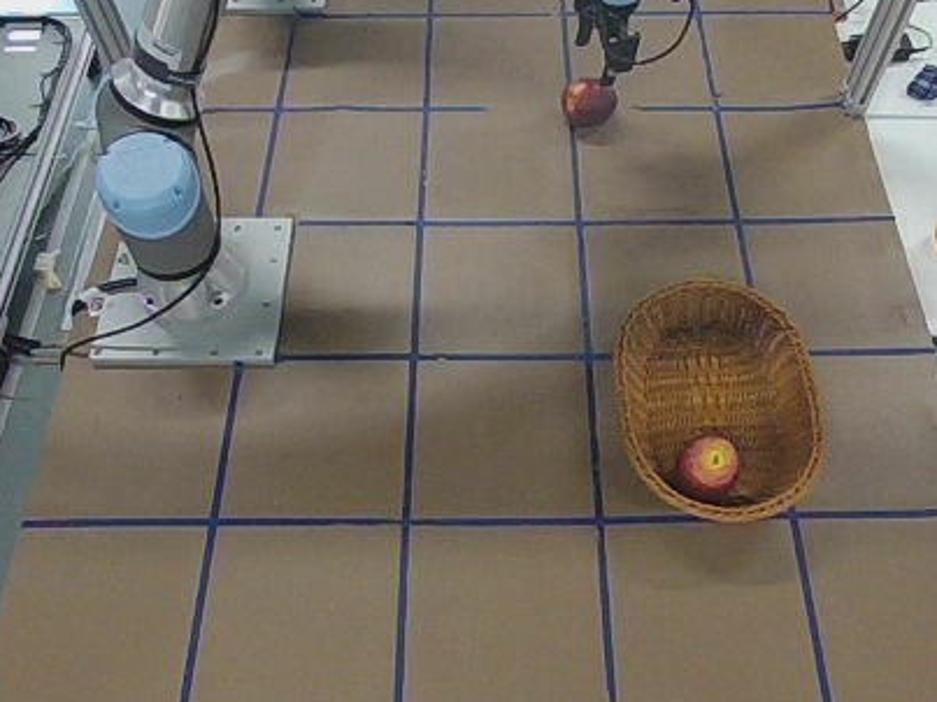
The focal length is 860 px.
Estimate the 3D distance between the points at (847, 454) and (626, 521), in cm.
30.3
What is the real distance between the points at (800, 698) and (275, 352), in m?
0.789
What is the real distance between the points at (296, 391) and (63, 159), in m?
1.570
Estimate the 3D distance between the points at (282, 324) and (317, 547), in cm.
33.3
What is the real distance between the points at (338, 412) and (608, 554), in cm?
39.9
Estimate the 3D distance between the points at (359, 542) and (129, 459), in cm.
32.6
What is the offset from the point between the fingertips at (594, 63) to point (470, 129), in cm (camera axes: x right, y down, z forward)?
-19.0, 7.1, 9.0
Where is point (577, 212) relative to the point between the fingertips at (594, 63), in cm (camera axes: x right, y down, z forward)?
-2.5, 22.6, 0.2
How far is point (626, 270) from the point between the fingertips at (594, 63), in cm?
32.9
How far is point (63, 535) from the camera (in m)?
1.054
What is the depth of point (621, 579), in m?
1.023
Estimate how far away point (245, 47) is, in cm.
148.6
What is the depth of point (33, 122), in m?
2.317
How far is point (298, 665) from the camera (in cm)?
97.8
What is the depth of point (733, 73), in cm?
145.3
